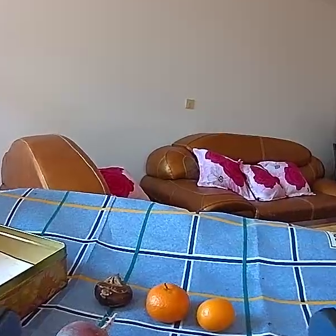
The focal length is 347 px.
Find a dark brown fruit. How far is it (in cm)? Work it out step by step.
Position in the image: (112, 291)
Edge pixels: (97, 301), (128, 285)
Apparent span = √((128 − 97)² + (301 − 285)²) = 35 px
True span ≈ 4.0 cm
Depth = focal length × true span ÷ apparent span = 347 × 4.0 ÷ 35 = 39.7 cm
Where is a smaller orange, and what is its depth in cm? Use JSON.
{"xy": [216, 315], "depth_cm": 34.3}
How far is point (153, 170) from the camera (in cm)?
283.1
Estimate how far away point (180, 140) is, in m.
3.068
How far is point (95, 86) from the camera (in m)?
2.604
